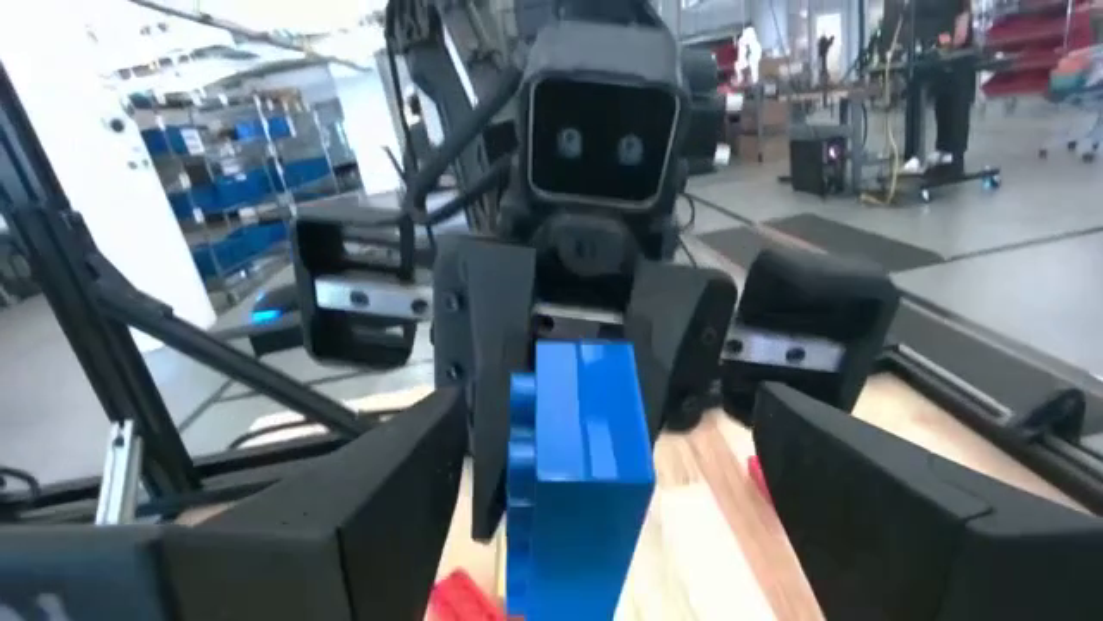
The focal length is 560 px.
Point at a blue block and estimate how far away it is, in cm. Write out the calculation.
Location: (579, 473)
Endpoints: (507, 481), (654, 481)
Apparent size = 654 - 507 = 147 px
Physical size ≈ 2.7 cm
Distance = focal length × physical size / apparent size = 560 × 2.7 / 147 = 10.3 cm
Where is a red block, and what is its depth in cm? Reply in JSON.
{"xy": [457, 589], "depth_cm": 37.0}
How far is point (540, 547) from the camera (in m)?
0.106
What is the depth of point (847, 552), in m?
0.076
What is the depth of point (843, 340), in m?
0.183
